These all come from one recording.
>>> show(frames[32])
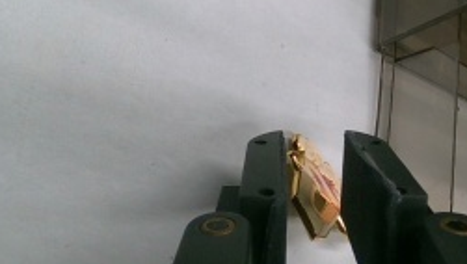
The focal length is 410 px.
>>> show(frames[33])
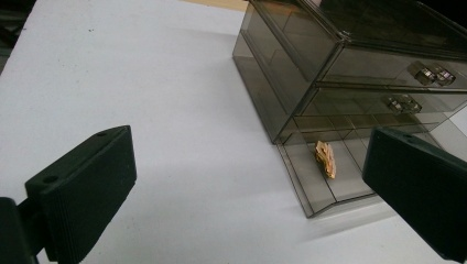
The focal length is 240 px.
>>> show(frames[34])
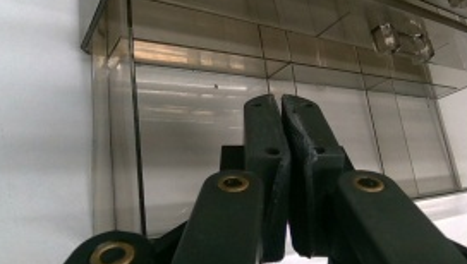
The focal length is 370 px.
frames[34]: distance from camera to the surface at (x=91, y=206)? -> 12.4 centimetres
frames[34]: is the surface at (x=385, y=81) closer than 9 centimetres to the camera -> Nope
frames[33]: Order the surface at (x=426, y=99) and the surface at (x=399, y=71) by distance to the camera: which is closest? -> The surface at (x=399, y=71)
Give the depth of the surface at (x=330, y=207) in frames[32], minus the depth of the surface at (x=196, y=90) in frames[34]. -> -4.0 centimetres
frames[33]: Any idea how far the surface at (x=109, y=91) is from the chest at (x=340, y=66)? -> 18.3 centimetres
